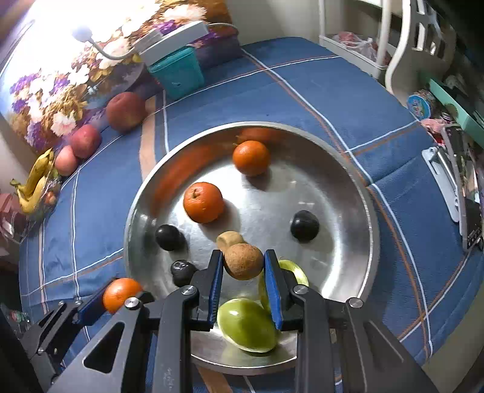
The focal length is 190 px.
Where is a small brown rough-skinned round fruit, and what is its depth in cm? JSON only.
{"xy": [243, 261], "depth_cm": 11.0}
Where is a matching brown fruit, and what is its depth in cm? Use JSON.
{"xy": [229, 239], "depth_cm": 15.4}
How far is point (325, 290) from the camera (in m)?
0.14
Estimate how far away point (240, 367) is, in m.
0.11
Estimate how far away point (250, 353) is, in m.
0.12
